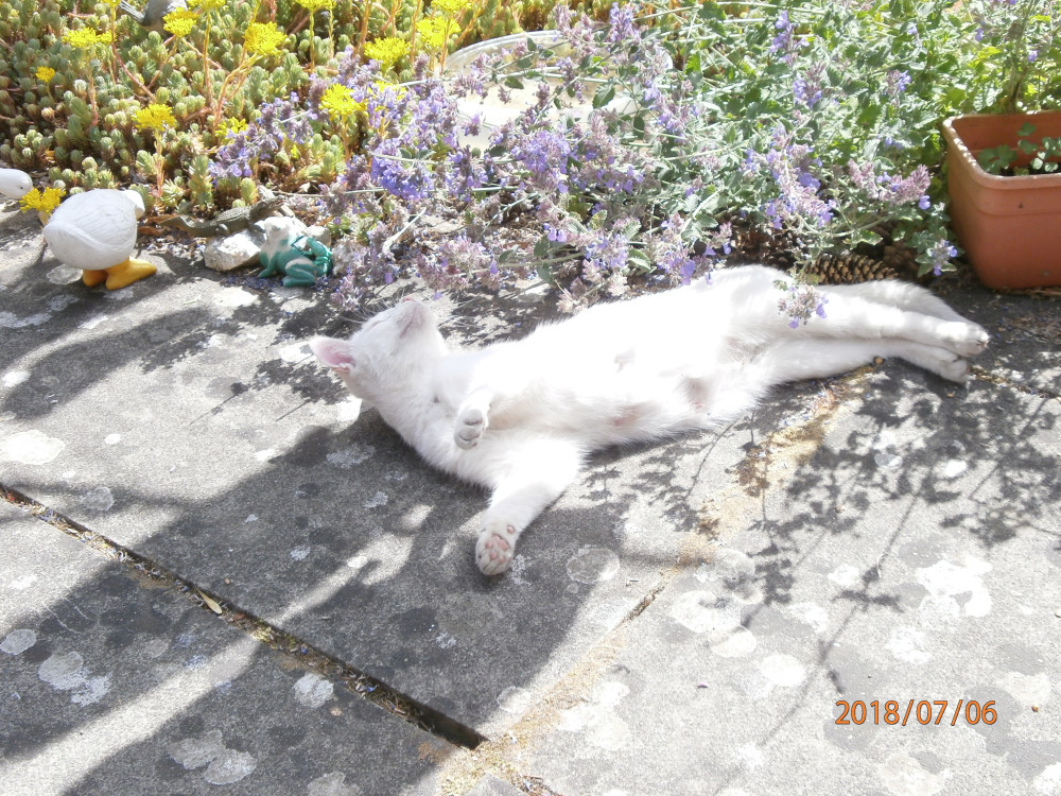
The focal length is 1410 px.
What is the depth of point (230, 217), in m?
1.792
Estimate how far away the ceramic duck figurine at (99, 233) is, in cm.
169.9
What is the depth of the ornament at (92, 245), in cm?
169.9
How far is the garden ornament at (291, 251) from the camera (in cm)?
171.8
